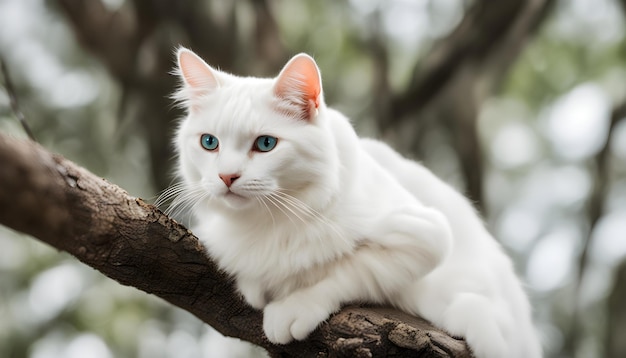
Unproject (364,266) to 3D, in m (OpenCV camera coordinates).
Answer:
(0.14, 0.24, 1.66)

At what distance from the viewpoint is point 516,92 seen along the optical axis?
3.85 metres

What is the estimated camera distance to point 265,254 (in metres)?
1.69

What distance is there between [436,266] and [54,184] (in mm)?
1030

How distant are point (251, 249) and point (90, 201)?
519 millimetres

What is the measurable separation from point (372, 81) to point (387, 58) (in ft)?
0.58

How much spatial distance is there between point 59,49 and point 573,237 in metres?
3.39

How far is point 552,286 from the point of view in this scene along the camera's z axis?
374 centimetres

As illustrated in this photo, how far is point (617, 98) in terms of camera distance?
3.44m

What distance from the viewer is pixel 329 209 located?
169 cm

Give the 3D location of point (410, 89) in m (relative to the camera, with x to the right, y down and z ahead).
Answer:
(0.58, -0.53, 3.54)

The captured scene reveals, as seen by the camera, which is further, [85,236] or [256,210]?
[256,210]

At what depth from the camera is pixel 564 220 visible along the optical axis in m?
3.83

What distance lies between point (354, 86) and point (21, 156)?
9.78 feet

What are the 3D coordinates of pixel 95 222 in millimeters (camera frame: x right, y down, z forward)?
(-499, 100, 1361)

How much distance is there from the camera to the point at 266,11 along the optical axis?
3.45 m

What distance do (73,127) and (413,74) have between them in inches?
81.1

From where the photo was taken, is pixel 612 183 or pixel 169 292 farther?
pixel 612 183

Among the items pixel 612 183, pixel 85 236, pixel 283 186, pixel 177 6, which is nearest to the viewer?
pixel 85 236

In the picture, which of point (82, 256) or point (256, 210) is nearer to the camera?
point (82, 256)

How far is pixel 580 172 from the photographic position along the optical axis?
3857 mm

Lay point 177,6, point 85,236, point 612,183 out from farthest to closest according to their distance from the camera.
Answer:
point 612,183 > point 177,6 > point 85,236

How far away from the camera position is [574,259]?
3.66 meters
